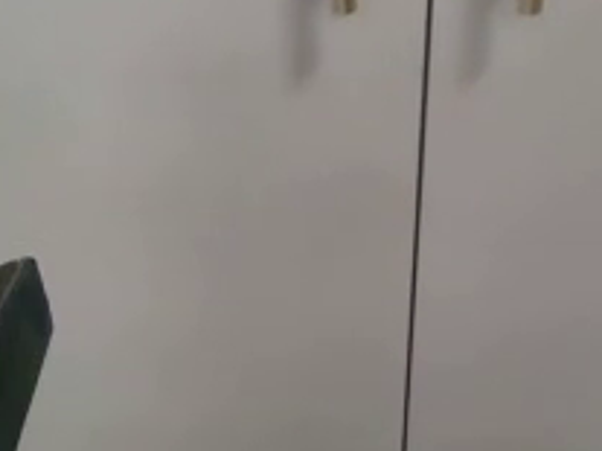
the white cabinet doors located at (420, 173) range from camera	48.8 cm
the surface at (597, 120) depth estimate	46.7 cm
the surface at (440, 36) compared to the surface at (280, 341), nearer	the surface at (440, 36)
the surface at (202, 318) camera distance	54.7 cm
